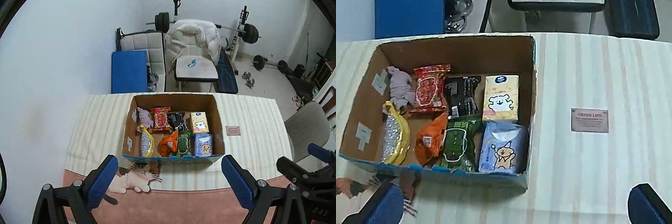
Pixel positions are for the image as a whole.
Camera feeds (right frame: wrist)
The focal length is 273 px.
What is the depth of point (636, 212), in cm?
10.0
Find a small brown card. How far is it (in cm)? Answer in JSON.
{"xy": [589, 120], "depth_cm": 51.5}
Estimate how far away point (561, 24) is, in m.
1.563
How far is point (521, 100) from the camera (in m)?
0.542
